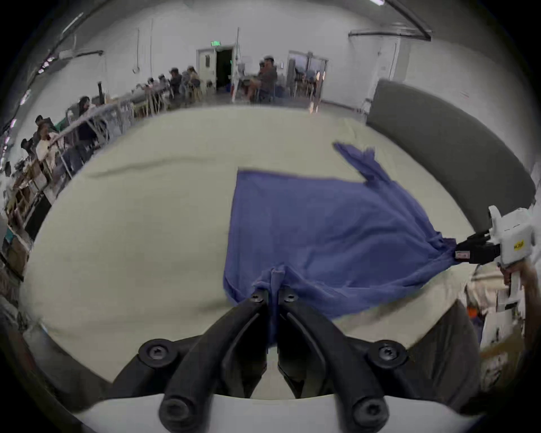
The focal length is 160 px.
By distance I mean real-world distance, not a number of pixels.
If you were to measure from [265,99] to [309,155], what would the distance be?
4739 mm

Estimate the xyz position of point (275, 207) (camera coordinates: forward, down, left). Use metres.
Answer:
(0.306, -0.018, -0.010)

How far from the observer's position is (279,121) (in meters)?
0.741

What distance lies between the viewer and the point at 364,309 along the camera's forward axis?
0.147 meters

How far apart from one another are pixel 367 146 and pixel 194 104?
4872mm

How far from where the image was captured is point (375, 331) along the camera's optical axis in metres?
0.174

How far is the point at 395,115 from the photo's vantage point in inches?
32.33

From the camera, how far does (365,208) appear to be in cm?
31.4

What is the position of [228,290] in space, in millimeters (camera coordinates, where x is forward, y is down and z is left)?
(198, 100, 57)

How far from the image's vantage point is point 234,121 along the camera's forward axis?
69.0 centimetres

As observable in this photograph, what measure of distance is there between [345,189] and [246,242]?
0.273 meters

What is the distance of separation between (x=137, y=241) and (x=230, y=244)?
0.590 ft

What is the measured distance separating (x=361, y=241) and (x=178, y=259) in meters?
0.315

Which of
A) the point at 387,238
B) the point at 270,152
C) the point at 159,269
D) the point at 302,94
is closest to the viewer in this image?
the point at 159,269

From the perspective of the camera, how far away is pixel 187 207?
0.946ft

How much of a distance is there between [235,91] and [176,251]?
4.412 meters

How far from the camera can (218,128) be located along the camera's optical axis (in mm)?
608

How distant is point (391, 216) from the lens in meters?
0.305

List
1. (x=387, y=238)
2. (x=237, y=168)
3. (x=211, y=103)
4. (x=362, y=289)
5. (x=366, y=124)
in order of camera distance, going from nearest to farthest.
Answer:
(x=362, y=289) → (x=387, y=238) → (x=237, y=168) → (x=366, y=124) → (x=211, y=103)

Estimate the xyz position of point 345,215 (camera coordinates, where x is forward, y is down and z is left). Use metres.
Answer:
(0.299, -0.003, -0.150)

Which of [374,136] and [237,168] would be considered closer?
[237,168]

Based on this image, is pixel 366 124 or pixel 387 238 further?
pixel 366 124

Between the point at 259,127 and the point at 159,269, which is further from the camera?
the point at 259,127
